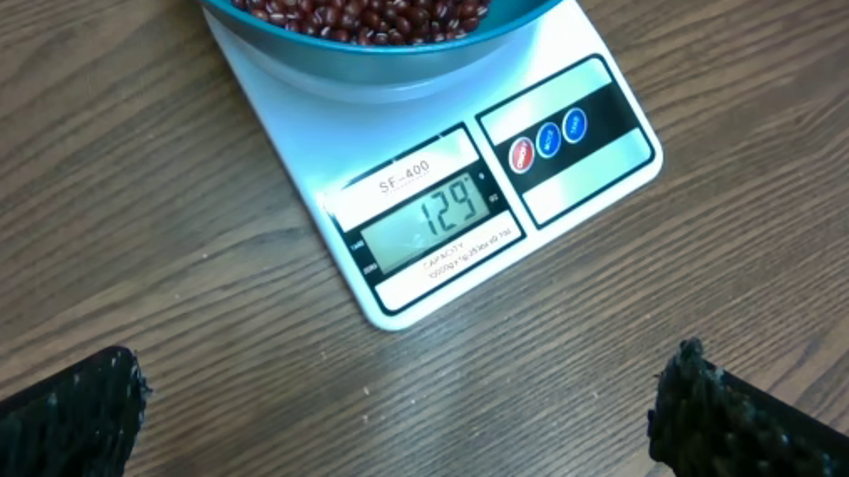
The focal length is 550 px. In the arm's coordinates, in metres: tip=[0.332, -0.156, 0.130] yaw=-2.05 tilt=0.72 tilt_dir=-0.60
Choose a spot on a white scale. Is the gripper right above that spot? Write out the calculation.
White scale: at (424, 203)
Going straight down, the gripper lands at: (372, 353)
Error right in the picture ≈ 0.020 m
Error up in the picture ≈ 0.060 m
Picture right, in the arm's axes = (cos(yaw), sin(yaw)) = (cos(-2.05), sin(-2.05)) = (-0.461, -0.887)
Picture up, in the arm's axes = (-sin(yaw), cos(yaw)) = (0.887, -0.461)
Move = error right * picture right + error up * picture up = 0.020 * (-0.461, -0.887) + 0.060 * (0.887, -0.461) = (0.044, -0.045) m
New position = tip + move = (0.332, -0.156) + (0.044, -0.045) = (0.376, -0.201) m
Distance to move = sqrt(0.044^2 + (-0.045)^2) = 0.063 m
Lined up (within 0.02 m)? 0.063 >= 0.02, so no
